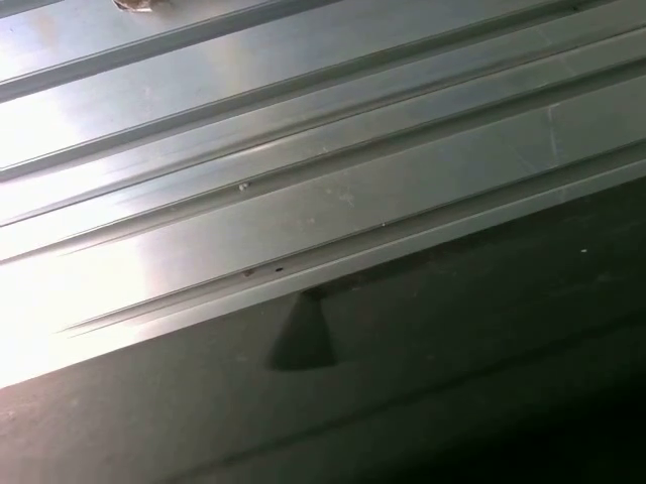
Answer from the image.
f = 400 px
The range from the camera to the spot at 8,367 is 0.19 m.
Measured from the camera, the spot at 41,88 is 0.19 m away.
From the lens, the spot at 379,259 is about 0.20 m away.
